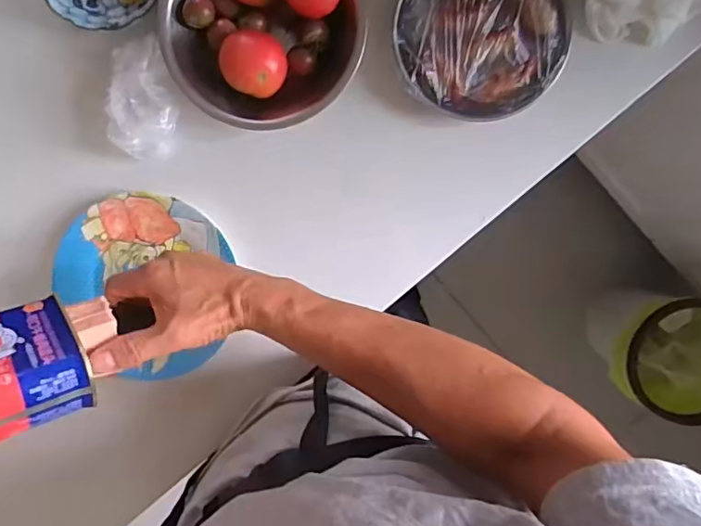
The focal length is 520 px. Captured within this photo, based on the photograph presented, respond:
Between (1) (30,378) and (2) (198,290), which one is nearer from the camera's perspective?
(1) (30,378)

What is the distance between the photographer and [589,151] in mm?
1163

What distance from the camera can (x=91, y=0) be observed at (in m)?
0.49

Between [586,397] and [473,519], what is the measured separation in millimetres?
1246

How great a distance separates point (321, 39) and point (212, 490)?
39.8 cm

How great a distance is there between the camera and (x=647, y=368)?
3.900 feet

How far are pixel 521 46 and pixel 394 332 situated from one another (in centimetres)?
30.0

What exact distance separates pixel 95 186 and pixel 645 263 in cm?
113.3

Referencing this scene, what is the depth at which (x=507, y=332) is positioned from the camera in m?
1.44

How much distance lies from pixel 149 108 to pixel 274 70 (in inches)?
4.99

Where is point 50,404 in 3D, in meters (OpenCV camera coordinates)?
(-0.192, 0.089, 0.330)

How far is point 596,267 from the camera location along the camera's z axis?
4.187 feet

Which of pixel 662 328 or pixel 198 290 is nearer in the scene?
pixel 198 290

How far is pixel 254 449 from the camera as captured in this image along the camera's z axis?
1.398 feet

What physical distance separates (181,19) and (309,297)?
28.9cm

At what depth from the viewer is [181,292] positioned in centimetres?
38.5

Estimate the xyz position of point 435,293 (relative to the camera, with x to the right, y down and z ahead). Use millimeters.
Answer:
(209, 73, 1315)

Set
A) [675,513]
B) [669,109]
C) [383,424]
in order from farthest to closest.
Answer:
[669,109] > [383,424] > [675,513]

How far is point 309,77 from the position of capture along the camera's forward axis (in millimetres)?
489

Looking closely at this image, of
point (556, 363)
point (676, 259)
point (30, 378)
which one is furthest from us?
point (556, 363)

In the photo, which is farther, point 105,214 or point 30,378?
point 105,214

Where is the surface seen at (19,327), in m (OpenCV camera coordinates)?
(-0.230, 0.044, 0.354)

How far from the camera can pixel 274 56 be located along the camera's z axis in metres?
0.46
